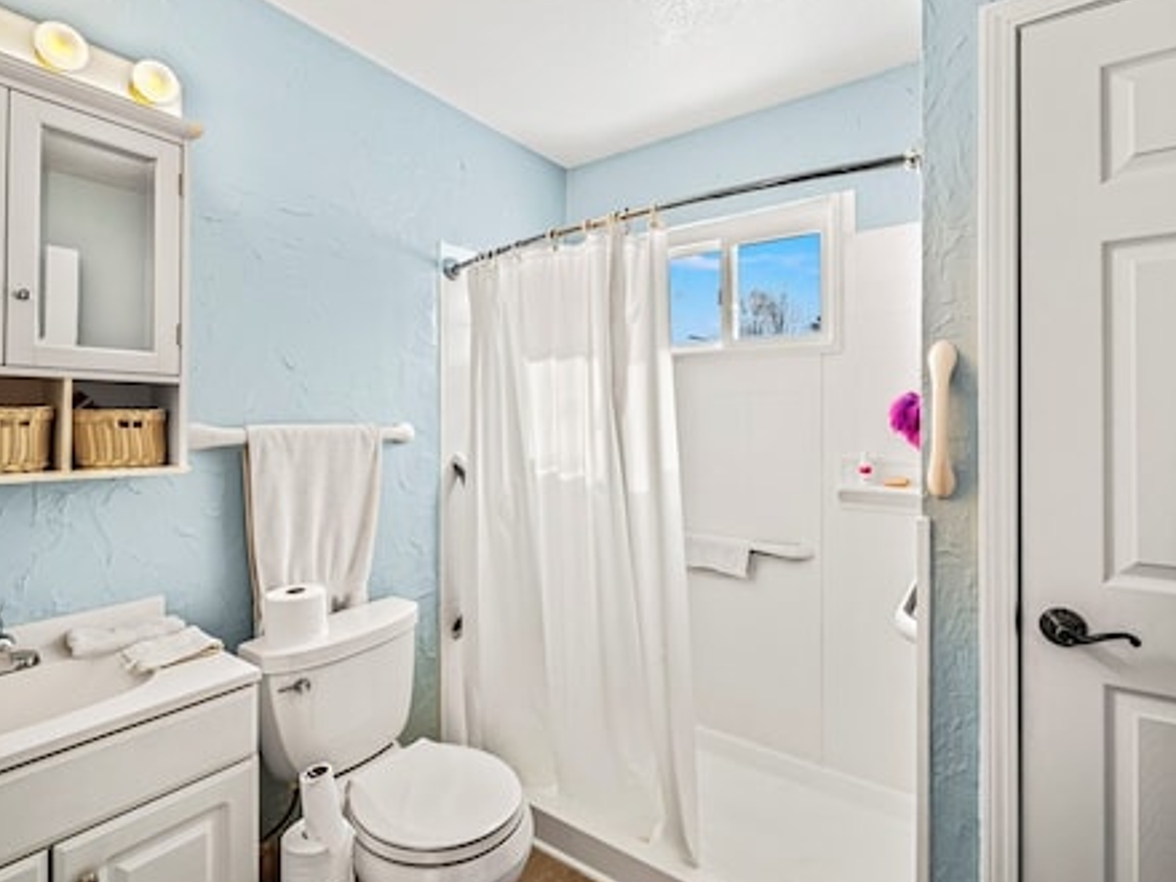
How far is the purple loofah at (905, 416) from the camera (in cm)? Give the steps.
Edge pixels: (911, 390), (910, 446)
Actual size: about 15.2 cm
Apparent size = sqrt((911 - 910)^2 + (446 - 390)^2) = 56 px
Focal length: about 610 px
Distance from the camera = focal length * actual size / apparent size = 610 * 15.2 / 56 = 165.6 cm
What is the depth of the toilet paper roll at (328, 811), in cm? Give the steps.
Edge pixels: (315, 764), (331, 849)
Actual size: about 18.2 cm
Apparent size = sqrt((331 - 315)^2 + (849 - 764)^2) = 86 px
Distance from the camera = focal length * actual size / apparent size = 610 * 18.2 / 86 = 129.1 cm
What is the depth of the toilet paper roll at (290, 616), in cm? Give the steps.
Edge pixels: (260, 613), (329, 613)
Actual size: about 16.9 cm
Apparent size = 329 - 260 = 69 px
Distance from the camera = focal length * actual size / apparent size = 610 * 16.9 / 69 = 149.4 cm
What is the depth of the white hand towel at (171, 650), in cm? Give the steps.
Edge pixels: (127, 668), (216, 637)
Actual size: about 20.1 cm
Apparent size = sqrt((216 - 127)^2 + (668 - 637)^2) = 94 px
Distance from the camera = focal length * actual size / apparent size = 610 * 20.1 / 94 = 130.4 cm
